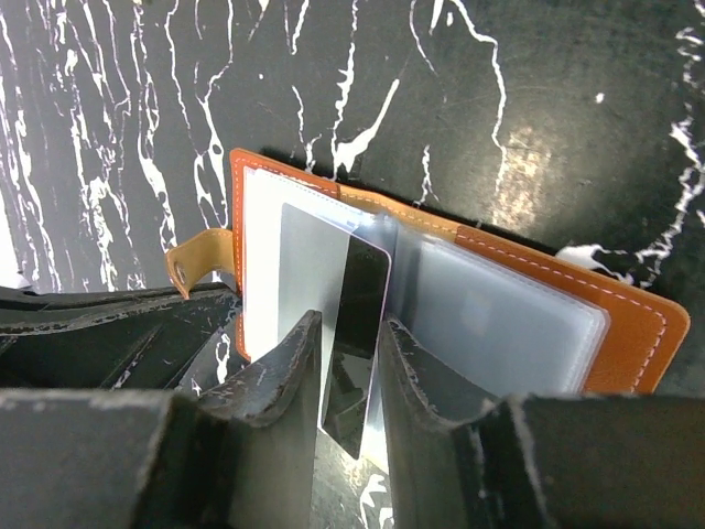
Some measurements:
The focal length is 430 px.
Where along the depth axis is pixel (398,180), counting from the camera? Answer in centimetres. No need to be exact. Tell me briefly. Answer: Approximately 14 cm.
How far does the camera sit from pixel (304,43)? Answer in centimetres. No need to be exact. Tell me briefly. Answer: Maybe 15 cm.
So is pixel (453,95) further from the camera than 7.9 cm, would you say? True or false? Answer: true
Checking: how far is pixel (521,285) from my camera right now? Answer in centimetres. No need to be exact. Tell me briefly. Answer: 11 cm.
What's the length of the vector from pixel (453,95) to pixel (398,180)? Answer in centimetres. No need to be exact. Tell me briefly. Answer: Around 3 cm, point to point.
